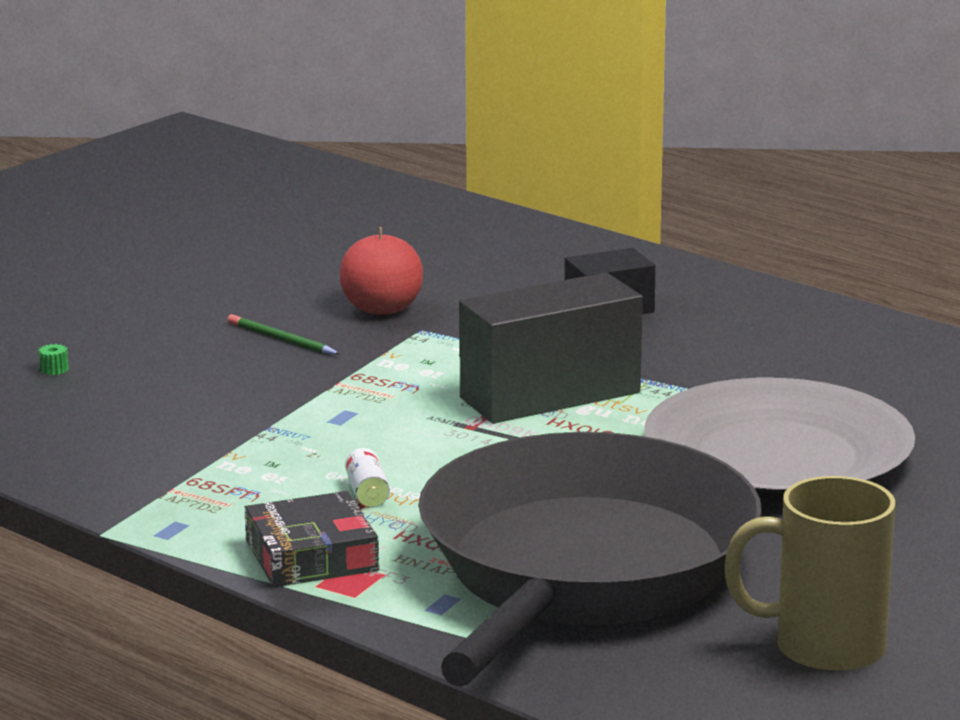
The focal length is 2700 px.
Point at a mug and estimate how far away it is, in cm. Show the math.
Position in the image: (826, 571)
Edges: (802, 663), (813, 478)
Size in the image = sqrt((813 - 802)^2 + (663 - 478)^2) = 185 px
Real size: about 12.2 cm
Distance from the camera = focal length * real size / size in the image = 2700 * 12.2 / 185 = 178.1 cm
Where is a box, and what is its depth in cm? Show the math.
Position in the image: (311, 538)
Edges: (251, 547), (373, 529)
Size in the image = sqrt((373 - 251)^2 + (547 - 529)^2) = 123 px
Real size: about 8.9 cm
Distance from the camera = focal length * real size / size in the image = 2700 * 8.9 / 123 = 195.4 cm
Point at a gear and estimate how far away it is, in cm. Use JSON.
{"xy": [53, 359], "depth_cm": 221.6}
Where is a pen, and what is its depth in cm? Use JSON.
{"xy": [281, 335], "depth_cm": 228.2}
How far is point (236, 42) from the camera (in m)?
5.26
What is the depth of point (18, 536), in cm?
373.9
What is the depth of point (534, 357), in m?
2.12
